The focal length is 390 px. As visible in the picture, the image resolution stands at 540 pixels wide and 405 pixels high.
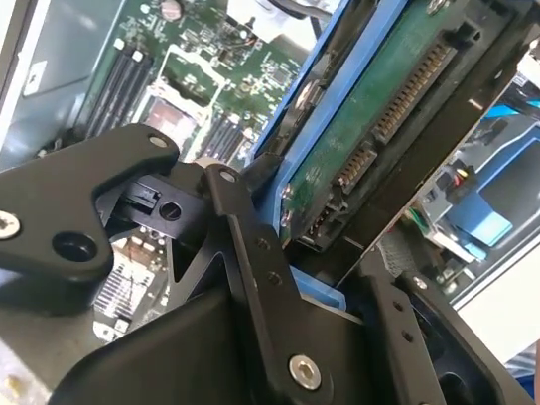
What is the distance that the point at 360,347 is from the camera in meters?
0.089

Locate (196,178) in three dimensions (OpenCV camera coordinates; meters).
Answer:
(-0.021, -0.007, 0.115)

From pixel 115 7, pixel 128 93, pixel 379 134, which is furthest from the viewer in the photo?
pixel 128 93

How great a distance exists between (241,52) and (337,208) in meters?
0.343

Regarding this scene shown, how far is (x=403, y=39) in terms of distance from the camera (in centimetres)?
10.8

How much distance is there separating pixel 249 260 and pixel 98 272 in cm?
3.0

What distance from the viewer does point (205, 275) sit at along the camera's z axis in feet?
0.312

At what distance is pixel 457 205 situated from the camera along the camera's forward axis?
1.172 feet

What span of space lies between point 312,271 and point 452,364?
44 mm

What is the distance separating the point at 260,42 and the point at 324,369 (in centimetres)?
39.2

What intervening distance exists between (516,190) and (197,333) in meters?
0.367

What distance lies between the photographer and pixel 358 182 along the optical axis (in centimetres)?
10.9

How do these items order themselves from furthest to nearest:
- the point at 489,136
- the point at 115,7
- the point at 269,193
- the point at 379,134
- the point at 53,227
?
the point at 115,7 → the point at 489,136 → the point at 269,193 → the point at 379,134 → the point at 53,227

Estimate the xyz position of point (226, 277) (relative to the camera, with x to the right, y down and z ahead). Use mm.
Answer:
(-10, 18, 93)

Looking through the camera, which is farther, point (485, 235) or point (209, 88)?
point (209, 88)

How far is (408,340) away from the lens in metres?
0.087

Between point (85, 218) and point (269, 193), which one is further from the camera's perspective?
point (269, 193)

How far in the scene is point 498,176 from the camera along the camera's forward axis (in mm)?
375

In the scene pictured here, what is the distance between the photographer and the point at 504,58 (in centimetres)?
9.1

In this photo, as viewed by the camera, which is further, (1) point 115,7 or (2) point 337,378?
(1) point 115,7

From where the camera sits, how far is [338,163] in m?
0.113

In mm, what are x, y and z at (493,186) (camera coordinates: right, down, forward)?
(218, -16, 374)
